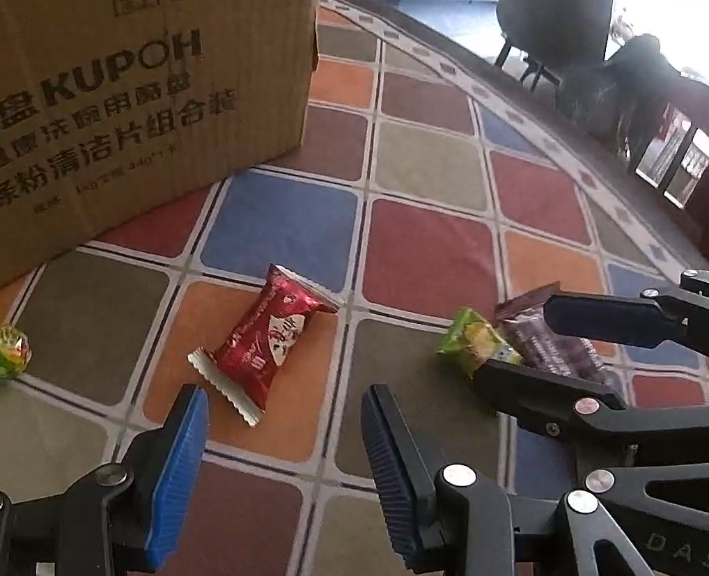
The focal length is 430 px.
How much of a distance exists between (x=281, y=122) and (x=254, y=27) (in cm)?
6.2

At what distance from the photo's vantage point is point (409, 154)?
0.25 meters

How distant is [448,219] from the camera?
0.23m

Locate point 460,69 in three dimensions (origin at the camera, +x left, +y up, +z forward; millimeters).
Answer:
(-99, 189, 335)

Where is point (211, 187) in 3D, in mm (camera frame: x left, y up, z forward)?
(75, 54, 213)

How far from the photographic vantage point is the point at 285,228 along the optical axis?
20.5 centimetres

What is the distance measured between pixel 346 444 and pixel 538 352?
9.5cm

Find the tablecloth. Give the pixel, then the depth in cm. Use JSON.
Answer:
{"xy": [429, 238], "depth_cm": 21.7}

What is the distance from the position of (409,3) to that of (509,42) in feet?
4.86

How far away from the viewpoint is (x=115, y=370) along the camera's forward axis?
0.15m

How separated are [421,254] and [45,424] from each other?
18.7 cm

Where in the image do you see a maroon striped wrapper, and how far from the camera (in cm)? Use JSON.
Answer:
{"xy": [554, 353], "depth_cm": 18.1}

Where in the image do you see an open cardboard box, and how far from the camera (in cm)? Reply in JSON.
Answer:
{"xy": [46, 92], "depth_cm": 10.9}

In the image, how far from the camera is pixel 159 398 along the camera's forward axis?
14.9cm

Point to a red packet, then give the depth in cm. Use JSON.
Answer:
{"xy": [269, 343], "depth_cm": 15.1}

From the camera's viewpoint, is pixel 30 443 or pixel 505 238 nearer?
pixel 30 443

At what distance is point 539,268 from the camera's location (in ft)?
0.72

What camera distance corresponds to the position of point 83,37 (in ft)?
0.34

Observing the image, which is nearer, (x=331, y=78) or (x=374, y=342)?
(x=374, y=342)

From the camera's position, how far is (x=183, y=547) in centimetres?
12.1

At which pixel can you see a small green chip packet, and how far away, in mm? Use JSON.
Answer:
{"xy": [474, 346], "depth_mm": 168}

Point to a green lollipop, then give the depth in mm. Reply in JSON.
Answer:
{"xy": [4, 353], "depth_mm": 124}

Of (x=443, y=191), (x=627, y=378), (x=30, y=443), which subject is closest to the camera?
(x=30, y=443)
